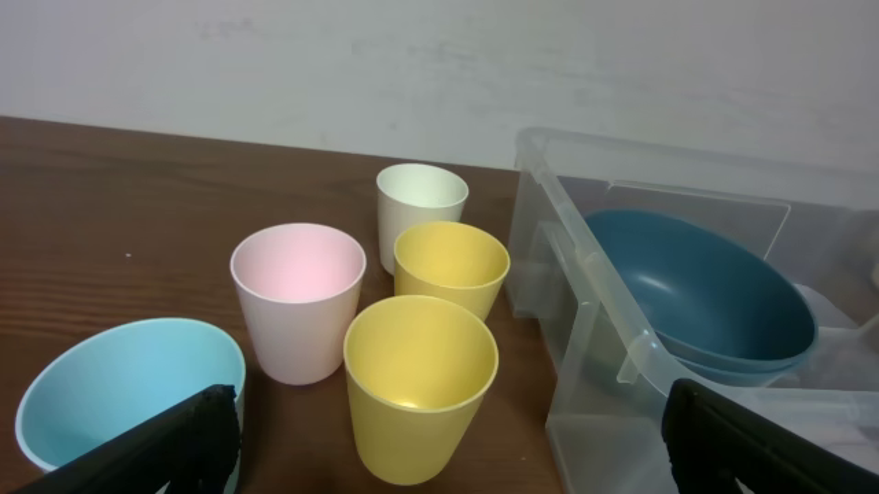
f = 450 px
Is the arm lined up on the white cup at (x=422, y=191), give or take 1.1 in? nope
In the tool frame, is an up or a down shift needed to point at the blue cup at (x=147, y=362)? To aim directly at the blue cup at (x=147, y=362), the end effector must shift, in its own frame, down.
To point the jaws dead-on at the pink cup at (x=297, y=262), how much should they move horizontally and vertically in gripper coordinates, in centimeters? You'd move 9.6 cm to the left and 6.6 cm down.
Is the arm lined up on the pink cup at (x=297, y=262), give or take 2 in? nope
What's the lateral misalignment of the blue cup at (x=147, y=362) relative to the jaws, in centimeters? About 13.9 cm to the left, I think.
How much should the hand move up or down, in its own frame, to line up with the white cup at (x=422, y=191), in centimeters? Move the gripper 5.5 cm down.
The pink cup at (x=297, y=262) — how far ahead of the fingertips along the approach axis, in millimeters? Still 189 mm.
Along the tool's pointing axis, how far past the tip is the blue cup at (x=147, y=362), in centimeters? The blue cup at (x=147, y=362): 9.2 cm.
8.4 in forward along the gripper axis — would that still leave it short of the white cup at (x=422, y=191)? yep
